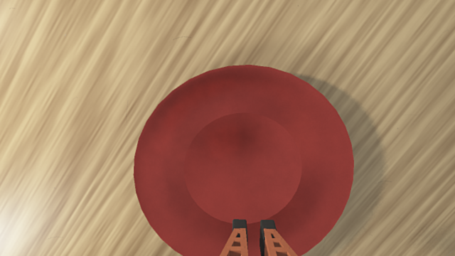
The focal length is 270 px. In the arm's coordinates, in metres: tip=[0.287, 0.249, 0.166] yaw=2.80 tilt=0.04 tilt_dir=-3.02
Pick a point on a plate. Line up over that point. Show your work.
Plate: at (243, 161)
Spot straight below the gripper: (242, 177)
Error right in the picture ≈ 0.001 m
Error up in the picture ≈ 0.016 m
Picture right, in the arm's axes = (cos(yaw), sin(yaw)) = (cos(2.80), sin(2.80)) = (-0.942, 0.335)
Picture up, in the arm's axes = (-sin(yaw), cos(yaw)) = (-0.335, -0.942)
Move = error right × picture right + error up × picture up = 0.001 × (-0.942, 0.335) + 0.016 × (-0.335, -0.942) = (-0.006, -0.015) m
Goal = tip + move = (0.287, 0.249) + (-0.006, -0.015) = (0.281, 0.234) m
Length of the move = √((-0.006)² + (-0.015)²) = 0.016 m
Lined up already (within 0.02 m)? 0.016 < 0.02, so yes
